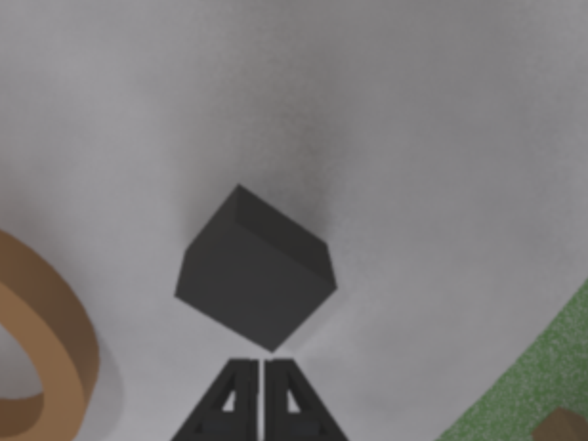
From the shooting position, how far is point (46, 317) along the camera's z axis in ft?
0.513

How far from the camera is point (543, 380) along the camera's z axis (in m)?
1.193

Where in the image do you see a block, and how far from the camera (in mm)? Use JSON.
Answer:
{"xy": [256, 272], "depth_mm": 147}

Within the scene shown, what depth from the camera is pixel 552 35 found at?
0.147 m

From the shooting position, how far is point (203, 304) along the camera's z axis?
151mm

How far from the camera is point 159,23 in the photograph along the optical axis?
139 millimetres

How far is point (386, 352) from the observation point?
19.7cm

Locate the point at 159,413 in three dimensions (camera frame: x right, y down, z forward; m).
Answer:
(-0.054, 0.081, 0.206)

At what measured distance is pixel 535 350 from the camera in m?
1.141

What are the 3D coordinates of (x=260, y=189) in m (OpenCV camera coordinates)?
(-0.010, -0.009, 0.164)

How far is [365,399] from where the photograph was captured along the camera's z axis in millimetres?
209
